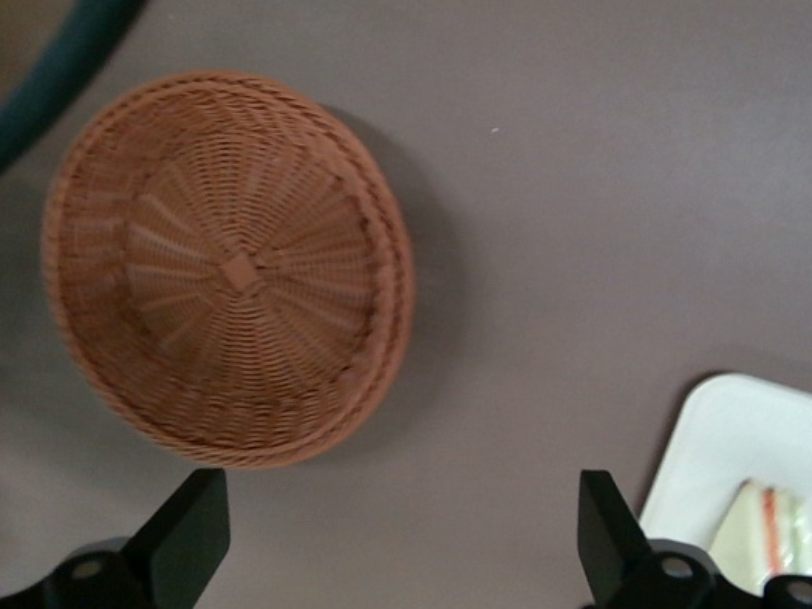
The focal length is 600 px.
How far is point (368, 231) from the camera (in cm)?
44.6
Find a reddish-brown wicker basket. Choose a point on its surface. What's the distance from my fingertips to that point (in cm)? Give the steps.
Where the fingertips would meet: pixel (408, 478), depth ≈ 16.3 cm
Reddish-brown wicker basket: pixel (226, 251), depth ≈ 47.2 cm
Ahead = object depth − fingertip depth = 47.2 − 16.3 = 30.9 cm
Right of the fingertips ≈ -16.6 cm
Down from the fingertips ≈ -8.0 cm
Total distance = √(ahead² + right² + down²) = √(30.9² + (-16.6)² + (-8.0)²) = 36.0 cm
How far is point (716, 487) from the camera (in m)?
0.451
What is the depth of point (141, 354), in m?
0.494
